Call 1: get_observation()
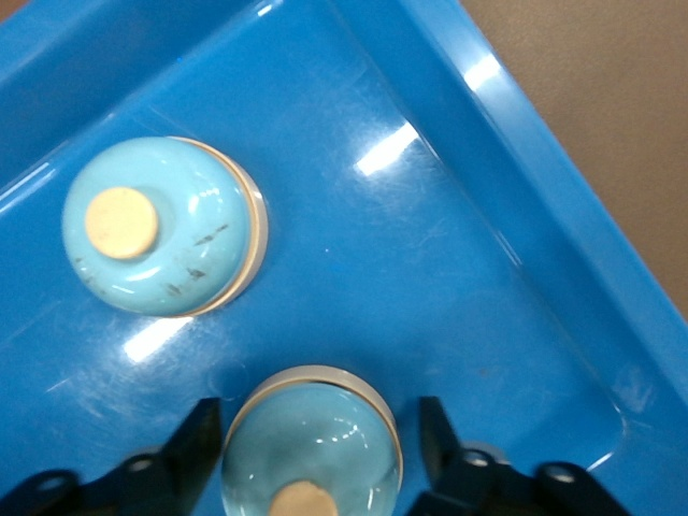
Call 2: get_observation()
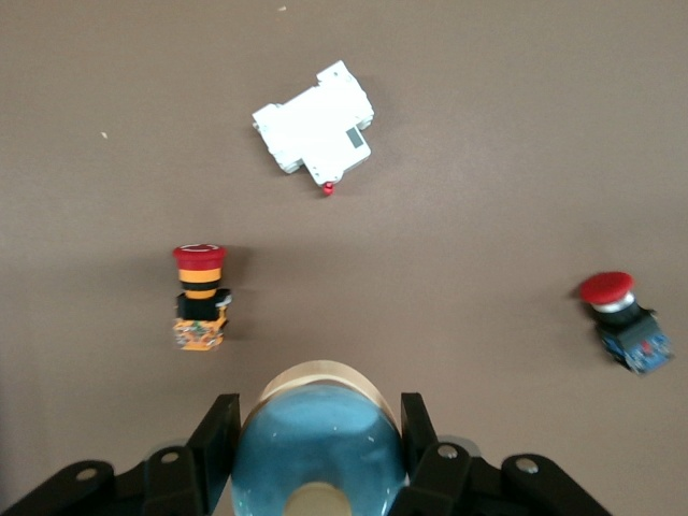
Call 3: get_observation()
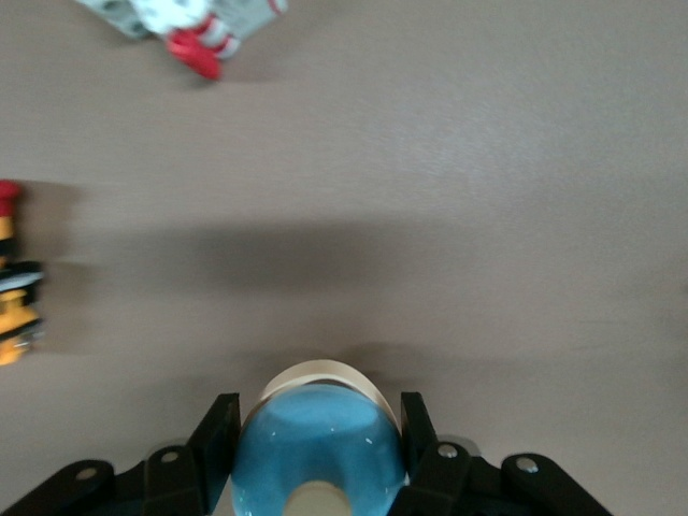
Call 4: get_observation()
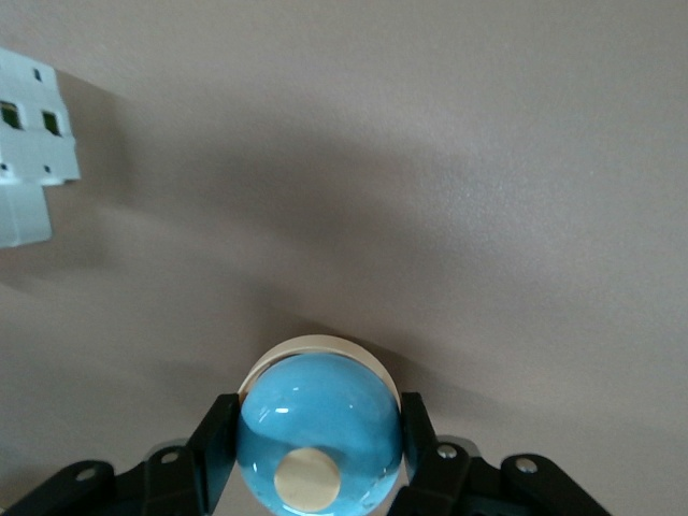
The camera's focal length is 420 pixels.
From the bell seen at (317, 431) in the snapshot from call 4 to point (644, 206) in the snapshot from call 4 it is 14.0 centimetres.
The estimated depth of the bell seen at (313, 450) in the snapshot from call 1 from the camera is 12.3 centimetres.
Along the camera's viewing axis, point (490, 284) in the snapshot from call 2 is 34.1 centimetres out.
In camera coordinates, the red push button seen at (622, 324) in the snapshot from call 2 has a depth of 32.4 centimetres.
